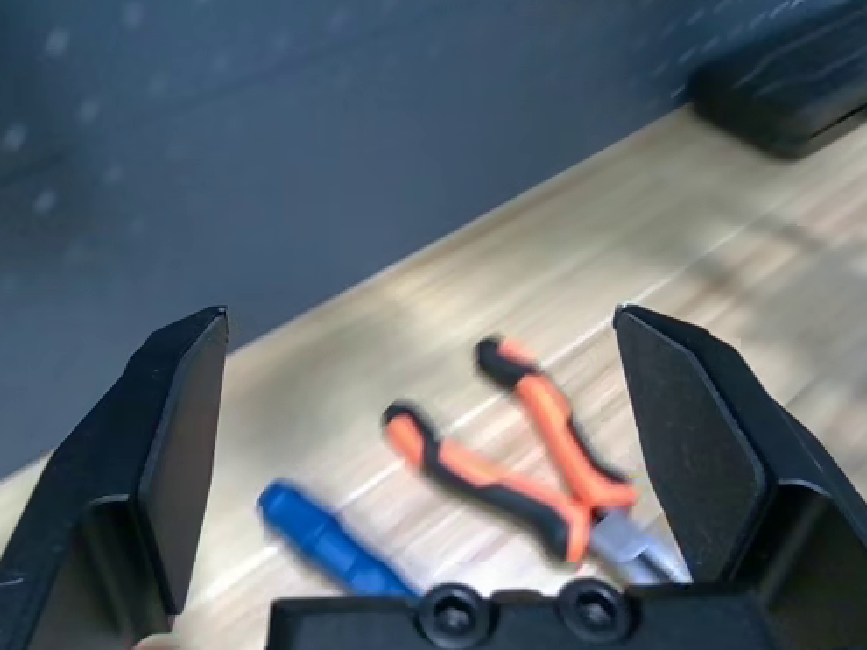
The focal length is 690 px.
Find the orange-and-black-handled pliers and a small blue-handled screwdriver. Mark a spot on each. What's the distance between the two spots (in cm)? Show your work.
Orange-and-black-handled pliers: at (589, 521), depth ≈ 26.3 cm
Small blue-handled screwdriver: at (293, 515), depth ≈ 25.8 cm
Offset across the image ≈ 11.2 cm
Depth offset = 26.3 - 25.8 = 0.5 cm
Straight-line distance = sqrt(offset across the image^2 + depth offset^2) = sqrt(11.2^2 + 0.5^2) = 11.2 cm
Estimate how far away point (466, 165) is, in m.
0.365
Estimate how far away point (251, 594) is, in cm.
25.7
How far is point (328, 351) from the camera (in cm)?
33.5
